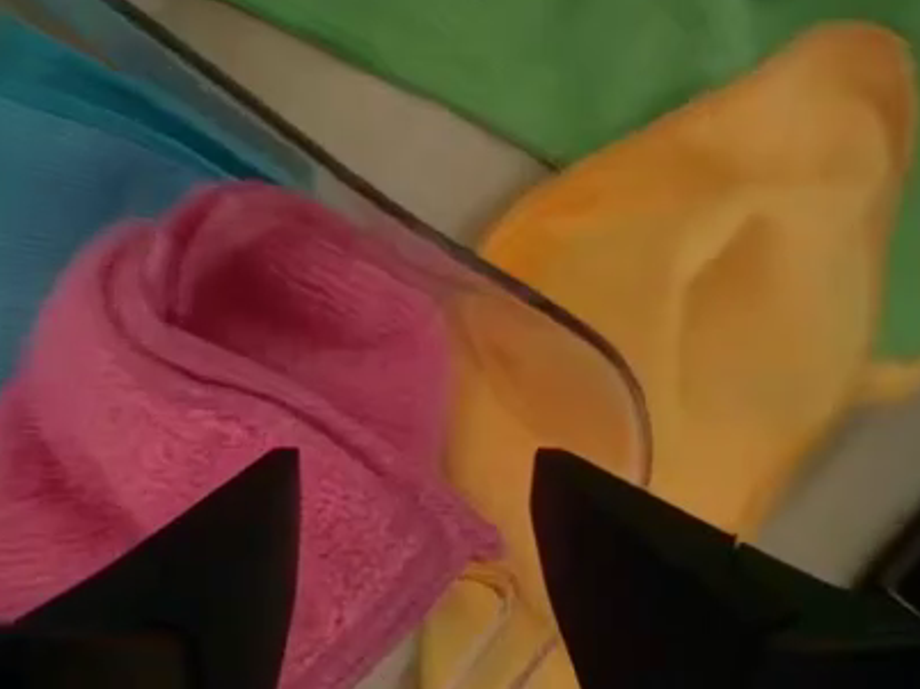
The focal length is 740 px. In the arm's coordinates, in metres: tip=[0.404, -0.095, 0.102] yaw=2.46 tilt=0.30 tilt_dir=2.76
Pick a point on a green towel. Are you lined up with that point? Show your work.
Green towel: at (561, 33)
Spot straight below the gripper: (362, 413)
Gap right in the picture: about 0.069 m
Gap up in the picture: about 0.079 m
Picture right, in the arm's axes = (cos(yaw), sin(yaw)) = (cos(2.46), sin(2.46)) = (-0.777, 0.630)
Picture up, in the arm's axes = (-sin(yaw), cos(yaw)) = (-0.630, -0.777)
Move = gap right * picture right + gap up * picture up = 0.069 * (-0.777, 0.630) + 0.079 * (-0.630, -0.777) = (-0.103, -0.018) m
Goal = tip + move = (0.404, -0.095) + (-0.103, -0.018) = (0.301, -0.113) m
Length of the move = sqrt((-0.103)^2 + (-0.018)^2) = 0.105 m
Lined up (within 0.02 m)? 0.105 >= 0.02, so no
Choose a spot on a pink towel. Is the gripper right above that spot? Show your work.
Pink towel: at (234, 339)
Spot straight below the gripper: (362, 413)
Gap right in the picture: about -0.022 m
Gap up in the picture: about 0.013 m
Picture right, in the arm's axes = (cos(yaw), sin(yaw)) = (cos(2.46), sin(2.46)) = (-0.777, 0.630)
Picture up, in the arm's axes = (-sin(yaw), cos(yaw)) = (-0.630, -0.777)
Move = gap right * picture right + gap up * picture up = -0.022 * (-0.777, 0.630) + 0.013 * (-0.630, -0.777) = (0.009, -0.024) m
Goal = tip + move = (0.404, -0.095) + (0.009, -0.024) = (0.413, -0.119) m
Length of the move = sqrt(0.009^2 + (-0.024)^2) = 0.026 m
Lined up (within 0.02 m)? 0.026 >= 0.02, so no
